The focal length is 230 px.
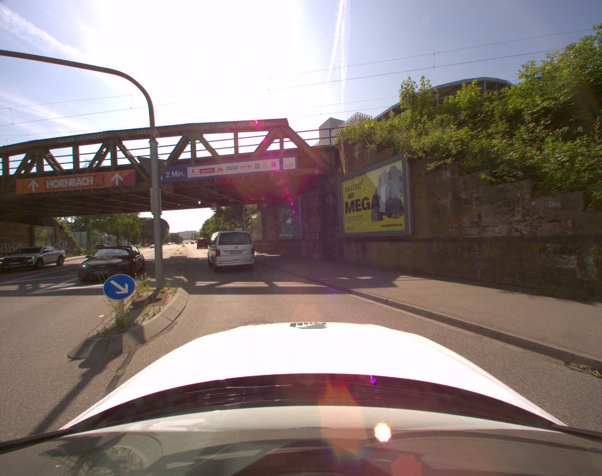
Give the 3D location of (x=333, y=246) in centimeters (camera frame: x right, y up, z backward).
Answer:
(152, -50, -1208)

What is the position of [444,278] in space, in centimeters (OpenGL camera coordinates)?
(409, -121, -661)

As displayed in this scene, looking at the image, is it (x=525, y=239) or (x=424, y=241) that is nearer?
(x=525, y=239)

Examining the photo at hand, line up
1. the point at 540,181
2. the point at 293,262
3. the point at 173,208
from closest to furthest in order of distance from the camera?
the point at 540,181, the point at 293,262, the point at 173,208

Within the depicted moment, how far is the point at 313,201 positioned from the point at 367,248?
537 centimetres

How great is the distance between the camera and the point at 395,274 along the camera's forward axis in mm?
7717

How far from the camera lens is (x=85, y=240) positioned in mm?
39572

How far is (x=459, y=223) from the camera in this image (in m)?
6.56

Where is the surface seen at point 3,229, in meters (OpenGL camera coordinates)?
(-27.49, 0.62, -20.50)

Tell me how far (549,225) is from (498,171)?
161 centimetres

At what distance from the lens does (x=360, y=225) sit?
9.90m

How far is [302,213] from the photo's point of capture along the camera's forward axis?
15.1 metres

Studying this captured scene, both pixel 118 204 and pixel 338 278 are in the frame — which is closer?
pixel 338 278

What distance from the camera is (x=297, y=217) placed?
15321mm

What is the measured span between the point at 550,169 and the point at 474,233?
200cm

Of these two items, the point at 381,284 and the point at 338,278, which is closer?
the point at 381,284

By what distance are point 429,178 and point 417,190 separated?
0.53m

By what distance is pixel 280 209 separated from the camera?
18.1m

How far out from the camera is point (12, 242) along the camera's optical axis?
70.3 feet

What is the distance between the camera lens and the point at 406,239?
8.13 metres

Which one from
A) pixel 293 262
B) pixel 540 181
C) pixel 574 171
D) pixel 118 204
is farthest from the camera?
pixel 118 204

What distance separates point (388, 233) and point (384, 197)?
137 cm

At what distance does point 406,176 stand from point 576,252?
14.4 ft
